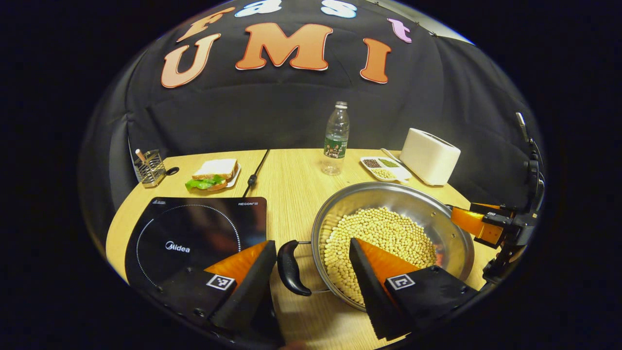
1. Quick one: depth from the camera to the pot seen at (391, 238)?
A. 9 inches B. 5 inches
A.
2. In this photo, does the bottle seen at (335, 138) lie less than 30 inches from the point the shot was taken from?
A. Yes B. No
A.
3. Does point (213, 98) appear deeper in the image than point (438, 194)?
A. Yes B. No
A.
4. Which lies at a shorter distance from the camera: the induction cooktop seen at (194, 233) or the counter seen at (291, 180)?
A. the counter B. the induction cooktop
B.
